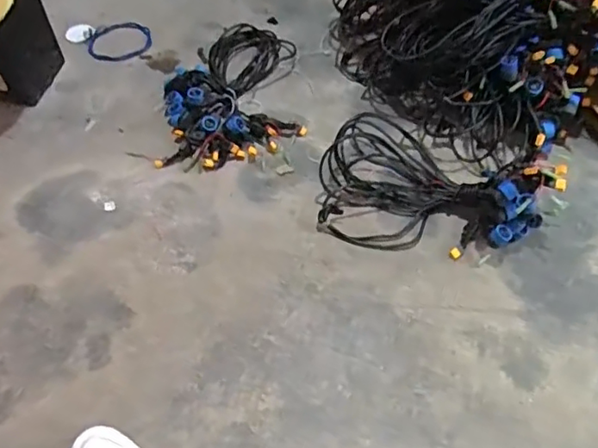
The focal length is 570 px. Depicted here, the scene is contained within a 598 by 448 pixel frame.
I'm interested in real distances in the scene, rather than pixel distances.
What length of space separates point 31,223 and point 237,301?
0.44 metres

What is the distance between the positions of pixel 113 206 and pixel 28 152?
0.27m

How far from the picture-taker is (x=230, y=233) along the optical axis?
3.484ft

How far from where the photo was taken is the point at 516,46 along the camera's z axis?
106.9cm

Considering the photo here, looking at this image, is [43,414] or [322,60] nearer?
[43,414]

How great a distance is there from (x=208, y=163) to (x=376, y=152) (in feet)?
1.10

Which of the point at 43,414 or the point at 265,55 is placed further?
the point at 265,55

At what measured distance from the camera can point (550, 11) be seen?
3.323 ft

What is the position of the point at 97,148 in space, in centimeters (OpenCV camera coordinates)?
(-42.4, -15.9, 120.7)

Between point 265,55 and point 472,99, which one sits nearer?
point 472,99

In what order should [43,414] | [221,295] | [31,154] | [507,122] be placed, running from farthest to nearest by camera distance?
[31,154]
[507,122]
[221,295]
[43,414]

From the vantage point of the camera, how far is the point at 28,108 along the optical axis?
1333 millimetres

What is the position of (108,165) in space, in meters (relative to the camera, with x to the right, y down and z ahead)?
(-0.391, -0.119, 1.174)

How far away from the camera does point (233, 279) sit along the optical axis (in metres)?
1.00

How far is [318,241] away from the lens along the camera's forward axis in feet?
3.45

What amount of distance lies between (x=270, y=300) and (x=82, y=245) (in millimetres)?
373

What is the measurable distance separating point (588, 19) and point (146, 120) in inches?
35.31

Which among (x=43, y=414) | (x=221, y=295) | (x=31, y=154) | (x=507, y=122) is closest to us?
(x=43, y=414)

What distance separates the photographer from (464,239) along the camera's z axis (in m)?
1.04

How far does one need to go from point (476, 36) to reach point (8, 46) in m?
1.00

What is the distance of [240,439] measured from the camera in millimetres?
848

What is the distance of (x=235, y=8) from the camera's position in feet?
4.71

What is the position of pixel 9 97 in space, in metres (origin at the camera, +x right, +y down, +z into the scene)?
(-0.676, -0.294, 1.335)
